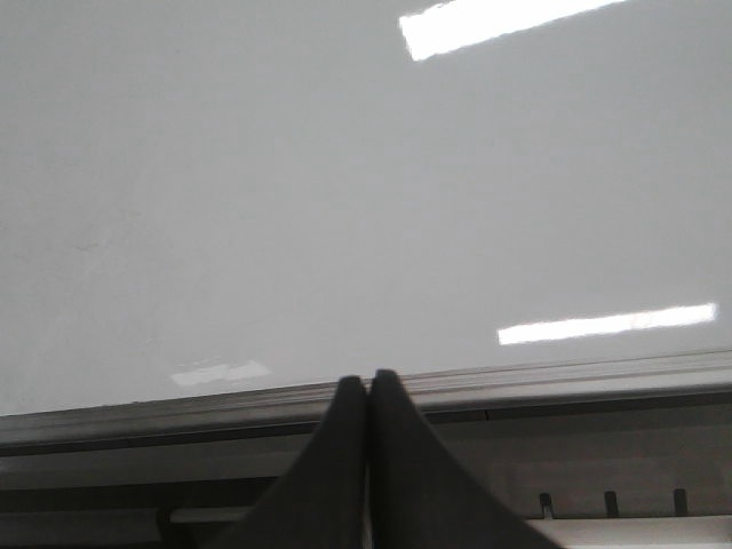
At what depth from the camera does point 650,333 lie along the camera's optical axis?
11.09 inches

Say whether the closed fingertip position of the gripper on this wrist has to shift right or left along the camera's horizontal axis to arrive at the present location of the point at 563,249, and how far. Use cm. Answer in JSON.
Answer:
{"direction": "right", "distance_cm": 10.2}

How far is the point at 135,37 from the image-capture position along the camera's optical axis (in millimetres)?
418

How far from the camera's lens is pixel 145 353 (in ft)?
1.220

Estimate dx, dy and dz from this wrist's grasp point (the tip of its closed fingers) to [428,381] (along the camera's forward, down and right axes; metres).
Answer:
(0.193, 0.034, 0.031)

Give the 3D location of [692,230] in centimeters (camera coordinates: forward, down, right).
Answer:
(28.3, -1.6, 16.1)

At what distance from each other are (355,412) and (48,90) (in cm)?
45.3

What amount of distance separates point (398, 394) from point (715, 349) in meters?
0.235

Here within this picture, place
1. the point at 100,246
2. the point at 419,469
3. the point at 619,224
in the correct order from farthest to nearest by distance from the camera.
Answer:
the point at 100,246, the point at 619,224, the point at 419,469

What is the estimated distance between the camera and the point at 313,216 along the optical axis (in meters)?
0.349

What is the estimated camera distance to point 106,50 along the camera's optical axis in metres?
0.426

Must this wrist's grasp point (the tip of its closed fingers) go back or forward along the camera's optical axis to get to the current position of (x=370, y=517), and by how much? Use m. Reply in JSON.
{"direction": "back", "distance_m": 0.024}

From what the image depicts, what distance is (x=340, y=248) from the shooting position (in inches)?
13.38

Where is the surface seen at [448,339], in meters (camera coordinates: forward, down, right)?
(0.311, 0.043, 0.043)

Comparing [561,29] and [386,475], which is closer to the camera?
[386,475]

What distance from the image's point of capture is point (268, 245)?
356 millimetres

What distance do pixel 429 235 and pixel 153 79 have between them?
0.238 m

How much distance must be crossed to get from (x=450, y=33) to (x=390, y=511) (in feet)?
1.056

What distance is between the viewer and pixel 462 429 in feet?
1.041

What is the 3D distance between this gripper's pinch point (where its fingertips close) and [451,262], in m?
0.208

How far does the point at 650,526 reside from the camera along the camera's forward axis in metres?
0.356

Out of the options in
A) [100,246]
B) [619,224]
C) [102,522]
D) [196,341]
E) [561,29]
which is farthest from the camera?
[102,522]

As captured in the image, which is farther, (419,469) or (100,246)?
(100,246)

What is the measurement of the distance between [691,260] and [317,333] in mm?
204

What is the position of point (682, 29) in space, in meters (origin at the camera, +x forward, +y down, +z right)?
(0.300, -0.124, 0.165)

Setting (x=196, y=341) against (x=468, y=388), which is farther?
(x=196, y=341)

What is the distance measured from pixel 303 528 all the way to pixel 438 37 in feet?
1.074
